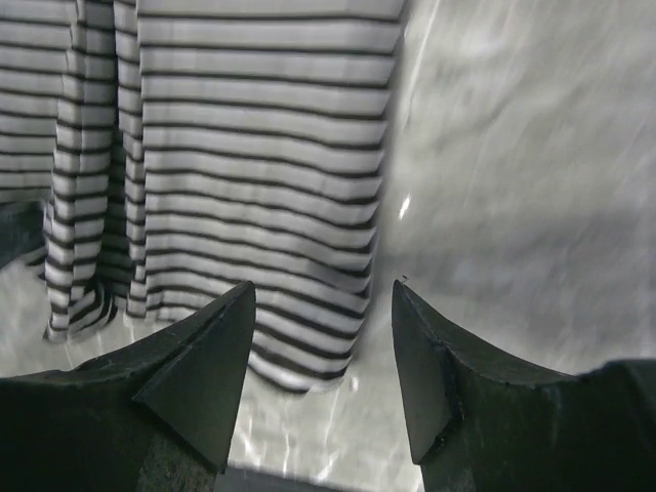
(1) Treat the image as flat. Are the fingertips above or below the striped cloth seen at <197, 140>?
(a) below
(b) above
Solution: (a)
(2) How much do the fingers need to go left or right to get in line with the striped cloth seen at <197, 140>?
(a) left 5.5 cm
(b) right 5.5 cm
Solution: (a)
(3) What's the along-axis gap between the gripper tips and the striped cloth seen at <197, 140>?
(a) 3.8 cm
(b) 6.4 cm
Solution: (b)
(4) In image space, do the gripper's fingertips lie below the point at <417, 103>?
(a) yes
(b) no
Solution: (a)
